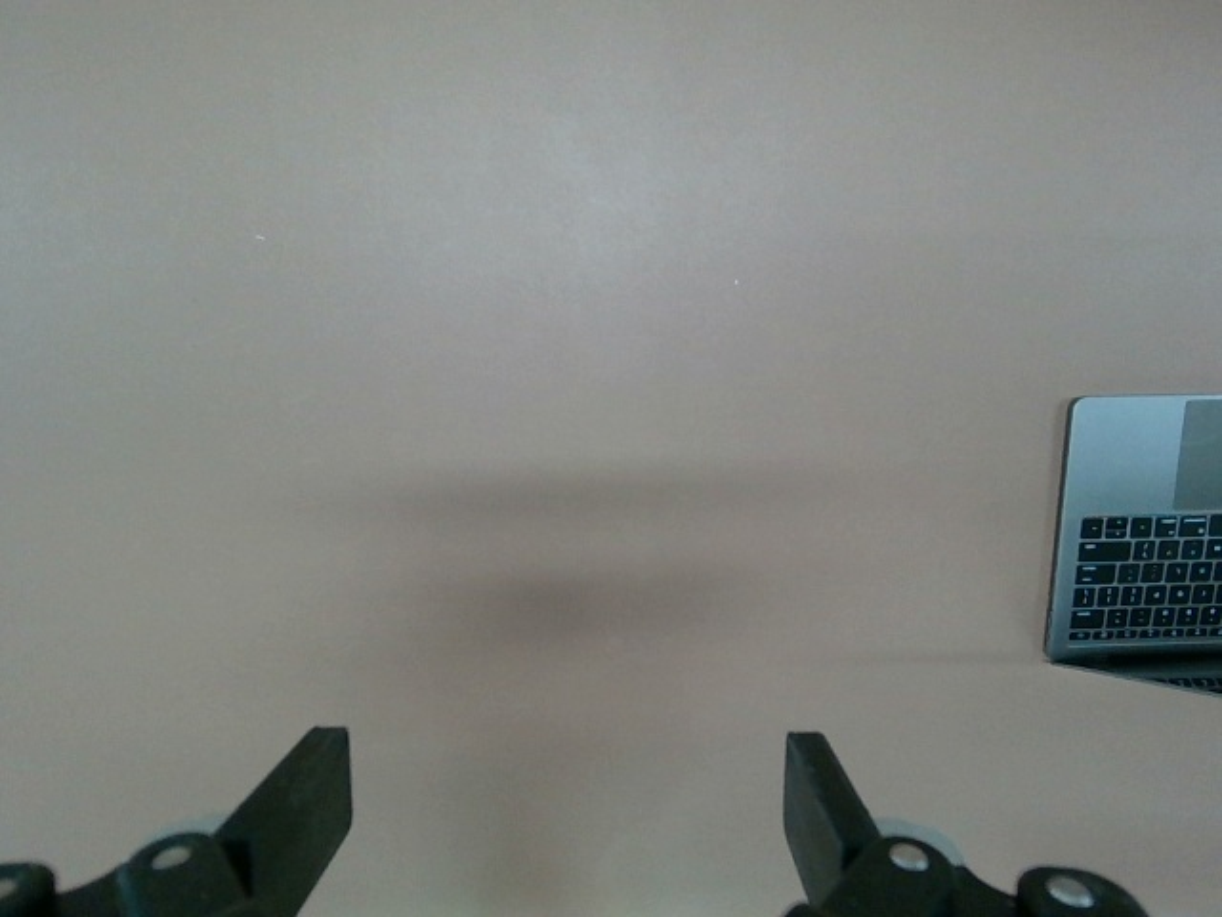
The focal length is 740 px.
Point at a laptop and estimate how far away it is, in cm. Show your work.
Location: (1135, 602)
Edge pixels: (1133, 396), (1133, 675)
Span in the image = 675 - 396 = 279 px
Real span ≈ 22.3 cm
Distance = focal length * real span / span in the image = 740 * 22.3 / 279 = 59.1 cm
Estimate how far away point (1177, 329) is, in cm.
53.7
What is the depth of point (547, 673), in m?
0.572
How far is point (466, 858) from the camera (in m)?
0.599
